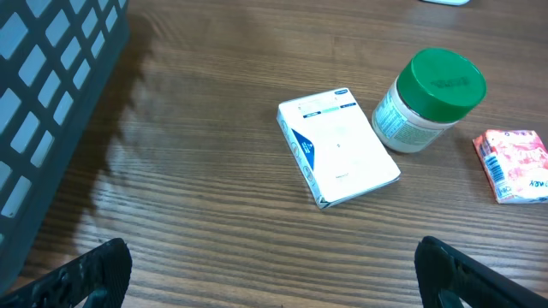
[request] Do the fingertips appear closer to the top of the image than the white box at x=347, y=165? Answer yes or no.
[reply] no
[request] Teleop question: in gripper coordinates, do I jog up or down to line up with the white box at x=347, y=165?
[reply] down
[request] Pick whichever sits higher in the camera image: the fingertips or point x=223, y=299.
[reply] the fingertips
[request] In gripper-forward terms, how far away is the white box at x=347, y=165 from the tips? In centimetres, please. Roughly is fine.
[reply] 15 centimetres
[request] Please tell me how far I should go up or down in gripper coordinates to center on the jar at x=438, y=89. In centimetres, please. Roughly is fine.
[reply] up 2 centimetres
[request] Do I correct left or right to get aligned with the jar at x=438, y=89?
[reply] right
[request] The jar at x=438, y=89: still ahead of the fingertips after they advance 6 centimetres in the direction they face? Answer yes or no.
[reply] yes
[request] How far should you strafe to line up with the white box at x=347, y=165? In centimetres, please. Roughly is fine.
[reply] right 7 centimetres
